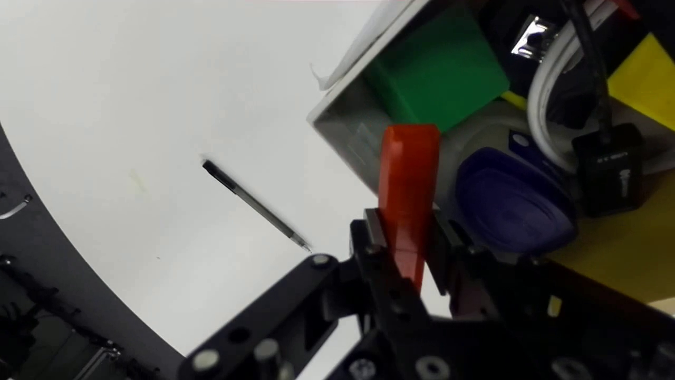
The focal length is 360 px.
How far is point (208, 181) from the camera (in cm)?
39.7
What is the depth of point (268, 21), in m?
0.258
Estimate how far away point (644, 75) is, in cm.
18.3
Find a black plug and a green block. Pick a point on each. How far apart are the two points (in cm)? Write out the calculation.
Black plug: at (610, 159), depth ≈ 18.1 cm
Green block: at (434, 75), depth ≈ 17.6 cm
Gap across the image ≈ 9.8 cm
Depth gap = 18.1 - 17.6 = 0.5 cm
Total distance = sqrt(gap across the image^2 + depth gap^2) = sqrt(9.8^2 + 0.5^2) = 9.8 cm
